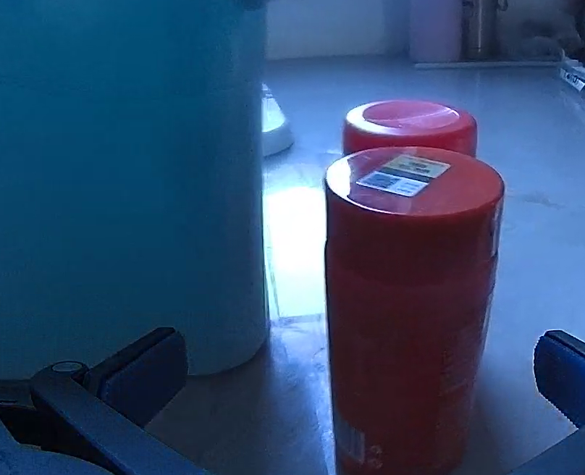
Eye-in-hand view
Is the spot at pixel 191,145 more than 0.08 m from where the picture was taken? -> Yes
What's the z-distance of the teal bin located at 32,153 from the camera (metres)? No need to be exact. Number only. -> 0.16
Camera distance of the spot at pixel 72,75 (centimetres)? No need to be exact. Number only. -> 15
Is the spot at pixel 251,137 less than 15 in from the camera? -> Yes
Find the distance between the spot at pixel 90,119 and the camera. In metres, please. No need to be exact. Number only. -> 0.16
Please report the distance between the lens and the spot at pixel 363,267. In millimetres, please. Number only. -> 138
